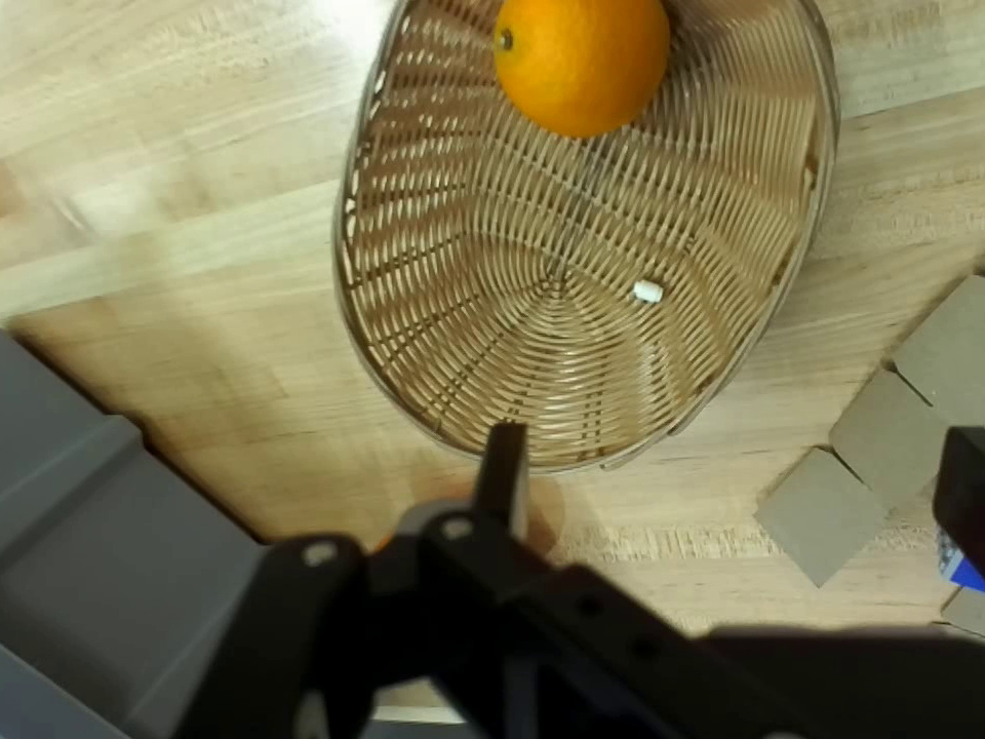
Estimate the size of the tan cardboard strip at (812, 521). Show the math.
True size ≈ 4.9 cm
Edge pixels: (783, 550), (857, 479)
Apparent size = √((857 - 783)² + (550 - 479)²) = 103 px
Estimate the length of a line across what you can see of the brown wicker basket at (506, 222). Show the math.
True size ≈ 17.7 cm
Edge pixels: (335, 235), (813, 235)
Apparent size = 813 - 335 = 478 px
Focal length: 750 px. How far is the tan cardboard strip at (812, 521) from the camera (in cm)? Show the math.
Distance from the camera = focal length × true size / apparent size = 750 × 4.9 / 103 = 35.7 cm
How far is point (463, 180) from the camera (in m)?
0.314
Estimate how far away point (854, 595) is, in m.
0.391
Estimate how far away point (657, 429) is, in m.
0.300
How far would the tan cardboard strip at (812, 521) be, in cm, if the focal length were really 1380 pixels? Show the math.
Distance from the camera = focal length × true size / apparent size = 1380 × 4.9 / 103 = 65.7 cm
